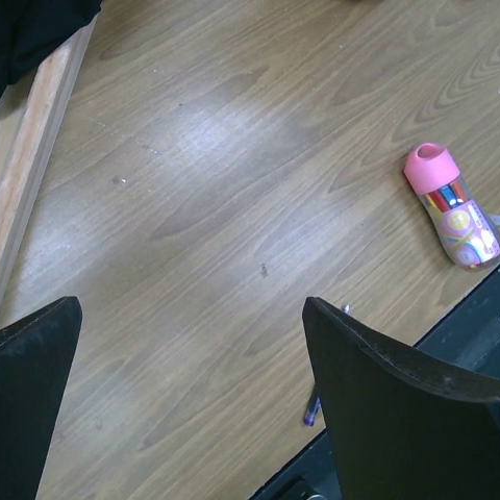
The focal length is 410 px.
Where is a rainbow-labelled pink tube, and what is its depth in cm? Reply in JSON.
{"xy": [472, 242], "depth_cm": 39.1}
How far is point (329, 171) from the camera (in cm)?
39.5
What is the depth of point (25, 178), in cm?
27.9
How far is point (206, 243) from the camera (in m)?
0.365
